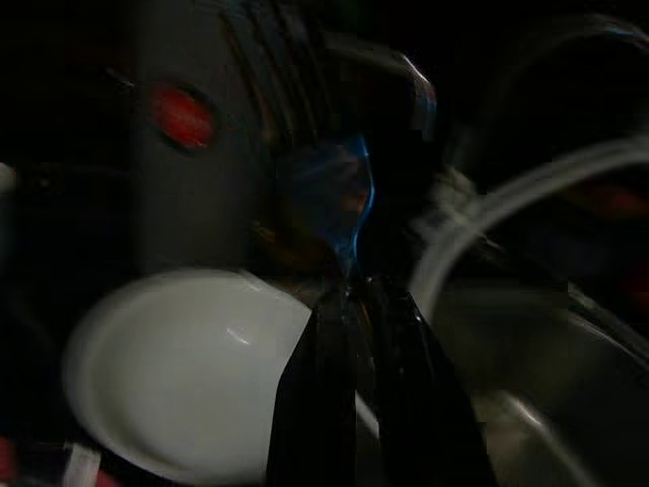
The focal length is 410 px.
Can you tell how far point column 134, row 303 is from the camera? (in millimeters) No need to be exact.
299
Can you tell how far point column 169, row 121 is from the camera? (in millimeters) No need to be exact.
305
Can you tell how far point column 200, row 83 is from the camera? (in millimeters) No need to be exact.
295
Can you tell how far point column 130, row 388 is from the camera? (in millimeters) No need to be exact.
263
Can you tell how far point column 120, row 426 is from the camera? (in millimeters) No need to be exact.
232
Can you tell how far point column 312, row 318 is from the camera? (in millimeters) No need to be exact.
90
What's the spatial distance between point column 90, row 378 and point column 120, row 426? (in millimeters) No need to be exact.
35
